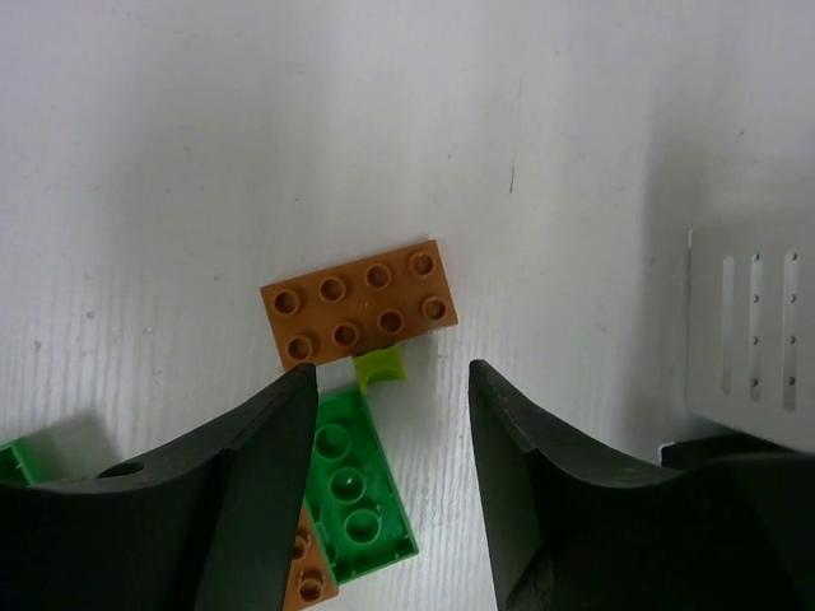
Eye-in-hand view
How wide do my fingers need to spread to hold the red plastic brick at pixel (366, 304)?
A. 96 millimetres
B. 54 millimetres
C. 30 millimetres
D. 171 millimetres
C
Measure the red plastic brick at pixel (366, 304) for me, longest side.
A. 24 millimetres
B. 39 millimetres
C. 15 millimetres
D. 62 millimetres
D
Now find how far the green lego brick at pixel (377, 365) is from the red plastic brick at pixel (366, 304).
A. 91 millimetres
B. 10 millimetres
C. 21 millimetres
D. 44 millimetres
C
